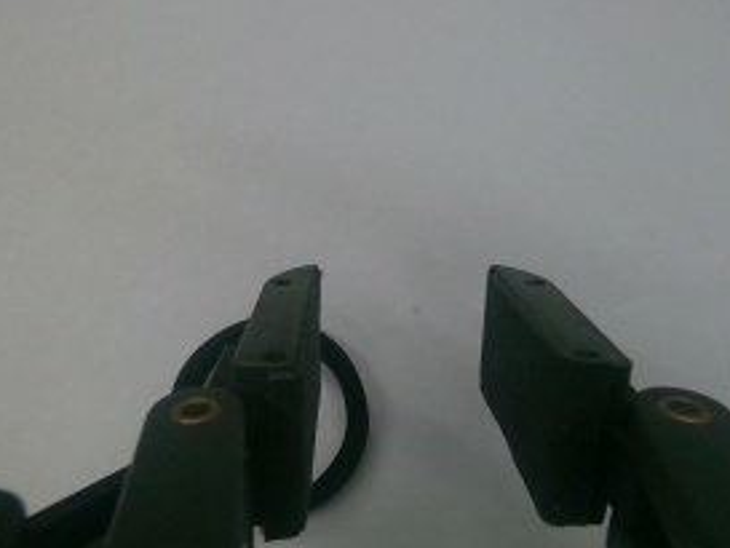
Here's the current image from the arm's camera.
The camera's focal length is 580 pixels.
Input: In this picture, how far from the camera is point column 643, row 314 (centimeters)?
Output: Approx. 15.2cm.
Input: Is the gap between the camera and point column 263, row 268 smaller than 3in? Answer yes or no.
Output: No.
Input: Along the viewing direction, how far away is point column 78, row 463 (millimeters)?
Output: Approx. 139mm.
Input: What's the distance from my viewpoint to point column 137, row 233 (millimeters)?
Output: Approx. 163mm.
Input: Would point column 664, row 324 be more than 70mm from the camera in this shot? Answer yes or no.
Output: Yes.
